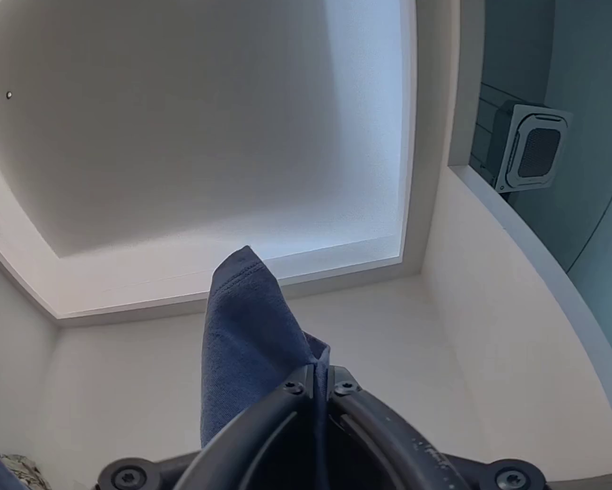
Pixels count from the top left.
How far is pixel (x=416, y=392) from me, looking through this camera?
1. 3.8 ft
2. 1.8 ft
3. 7.8 ft
4. 16.2 ft
Answer: 1
How far is pixel (x=492, y=108) from me, looking through this camera?
1. 3.9 ft
2. 13.3 ft
3. 7.2 ft
4. 2.2 ft
Answer: 3
How far is pixel (x=187, y=326) from me, looking through this camera?
1. 1.4 ft
2. 5.6 ft
3. 2.8 ft
Answer: 2
